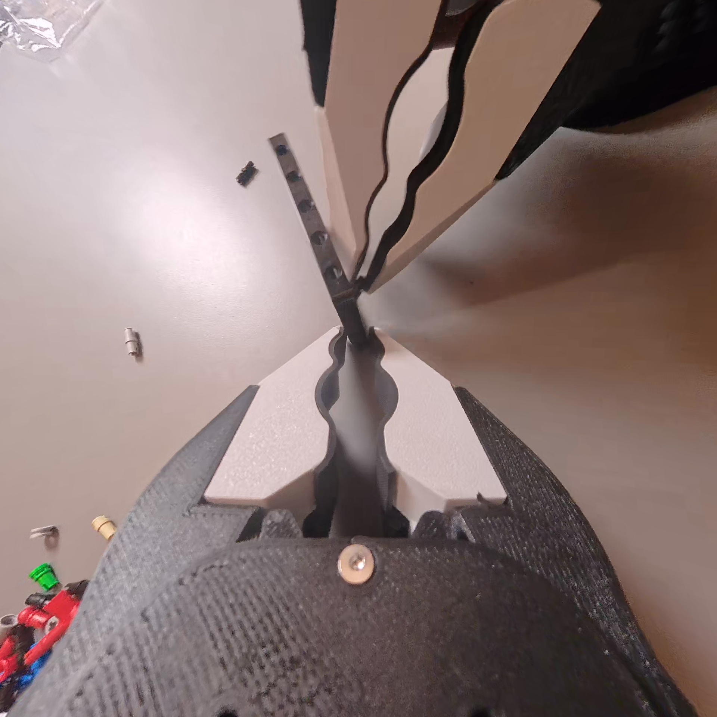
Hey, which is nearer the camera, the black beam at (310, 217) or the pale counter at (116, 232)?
Looks like the black beam.
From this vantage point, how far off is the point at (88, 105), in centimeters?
Around 24.3 centimeters.
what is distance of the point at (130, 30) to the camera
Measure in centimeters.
Estimated at 26.7 centimeters.
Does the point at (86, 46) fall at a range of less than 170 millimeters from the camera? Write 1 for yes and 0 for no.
0
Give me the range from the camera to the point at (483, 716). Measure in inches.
1.5 inches.
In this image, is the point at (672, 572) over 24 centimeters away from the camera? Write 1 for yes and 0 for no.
0
